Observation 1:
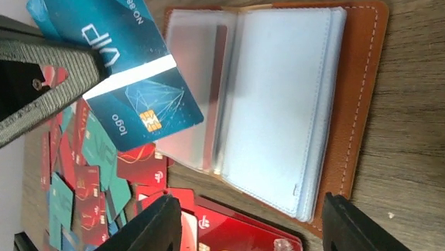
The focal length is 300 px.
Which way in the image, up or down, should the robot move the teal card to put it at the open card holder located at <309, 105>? down
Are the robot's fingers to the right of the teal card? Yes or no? yes
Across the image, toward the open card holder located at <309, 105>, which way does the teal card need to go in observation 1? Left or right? right
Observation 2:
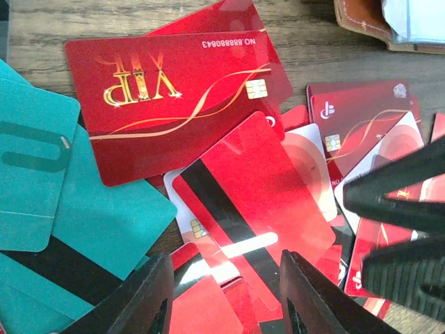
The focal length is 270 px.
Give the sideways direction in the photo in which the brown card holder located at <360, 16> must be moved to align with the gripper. left
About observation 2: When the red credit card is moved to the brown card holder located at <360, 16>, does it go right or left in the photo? right
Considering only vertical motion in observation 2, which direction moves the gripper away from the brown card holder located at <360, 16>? down
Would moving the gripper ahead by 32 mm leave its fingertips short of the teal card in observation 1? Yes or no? yes
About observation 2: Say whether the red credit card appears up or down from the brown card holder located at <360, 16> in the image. down
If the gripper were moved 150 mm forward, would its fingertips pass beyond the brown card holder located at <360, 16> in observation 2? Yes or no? yes
